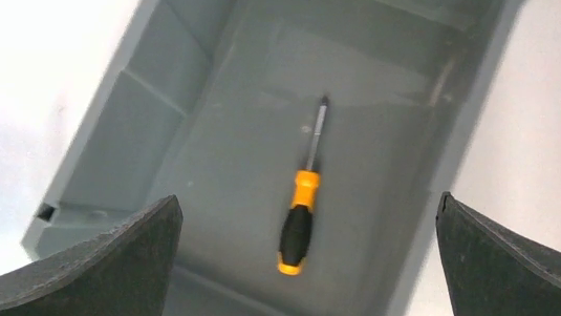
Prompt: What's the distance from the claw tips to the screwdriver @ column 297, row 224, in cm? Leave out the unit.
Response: 31.8

